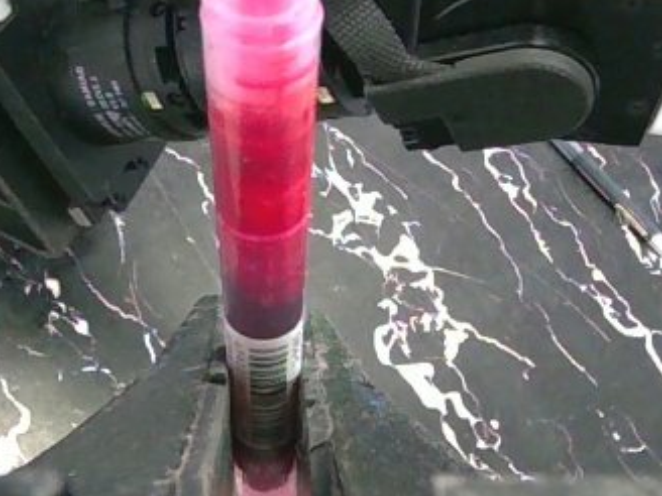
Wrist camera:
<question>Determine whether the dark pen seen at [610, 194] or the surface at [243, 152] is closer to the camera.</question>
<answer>surface at [243, 152]</answer>
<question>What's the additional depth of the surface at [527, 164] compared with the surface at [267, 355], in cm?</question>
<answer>42.0</answer>
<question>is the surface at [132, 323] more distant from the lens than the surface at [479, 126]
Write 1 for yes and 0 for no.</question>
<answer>1</answer>
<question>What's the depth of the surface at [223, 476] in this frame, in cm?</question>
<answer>11.2</answer>
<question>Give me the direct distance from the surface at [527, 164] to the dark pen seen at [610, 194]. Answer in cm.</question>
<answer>5.7</answer>
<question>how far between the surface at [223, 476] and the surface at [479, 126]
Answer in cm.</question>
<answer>14.1</answer>
